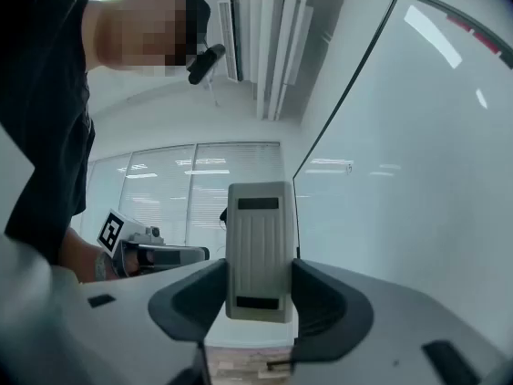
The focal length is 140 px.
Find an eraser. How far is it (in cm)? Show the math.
Pixel: (260, 246)
Edges: (226, 250), (293, 252)
Size in pixels = sqrt((293 - 226)^2 + (252 - 250)^2) = 67 px
Physical size ≈ 4.8 cm
Depth = focal length * physical size / size in pixels = 140 * 4.8 / 67 = 10.0 cm
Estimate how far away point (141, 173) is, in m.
1.607
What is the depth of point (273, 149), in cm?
169.6
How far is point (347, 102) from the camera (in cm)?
39.4
